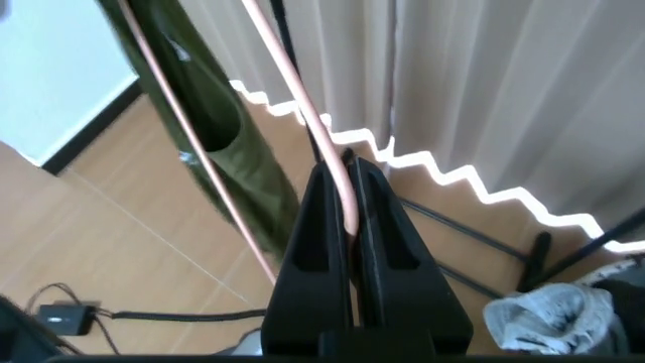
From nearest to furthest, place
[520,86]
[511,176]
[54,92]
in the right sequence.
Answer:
[520,86] → [511,176] → [54,92]

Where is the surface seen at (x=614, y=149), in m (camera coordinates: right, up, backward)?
(0.701, 0.079, -0.784)

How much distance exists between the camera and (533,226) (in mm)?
1050

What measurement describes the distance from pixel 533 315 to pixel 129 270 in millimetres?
1352

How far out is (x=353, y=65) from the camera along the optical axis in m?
0.968

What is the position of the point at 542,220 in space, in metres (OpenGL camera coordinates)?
(0.712, -0.121, -1.055)

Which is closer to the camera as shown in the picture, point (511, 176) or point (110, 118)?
point (511, 176)

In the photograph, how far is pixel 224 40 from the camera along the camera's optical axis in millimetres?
1195

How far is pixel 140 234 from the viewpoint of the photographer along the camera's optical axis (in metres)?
1.361

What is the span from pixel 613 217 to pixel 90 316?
5.868ft

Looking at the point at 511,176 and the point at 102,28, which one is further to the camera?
the point at 102,28

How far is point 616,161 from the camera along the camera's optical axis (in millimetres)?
807

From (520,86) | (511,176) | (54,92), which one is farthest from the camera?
(54,92)

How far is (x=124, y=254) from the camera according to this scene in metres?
1.334

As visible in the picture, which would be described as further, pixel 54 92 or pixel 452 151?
pixel 54 92

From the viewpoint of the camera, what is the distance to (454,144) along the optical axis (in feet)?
3.474

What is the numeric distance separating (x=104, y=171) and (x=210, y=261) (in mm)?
765

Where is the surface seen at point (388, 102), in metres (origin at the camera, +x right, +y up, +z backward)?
(0.212, 0.255, -1.045)

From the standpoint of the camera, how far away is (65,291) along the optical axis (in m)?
1.311

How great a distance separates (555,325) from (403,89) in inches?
26.81

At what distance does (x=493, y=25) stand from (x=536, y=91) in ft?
0.642

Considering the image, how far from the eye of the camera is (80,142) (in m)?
1.649

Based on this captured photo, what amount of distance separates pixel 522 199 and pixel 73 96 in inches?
80.39
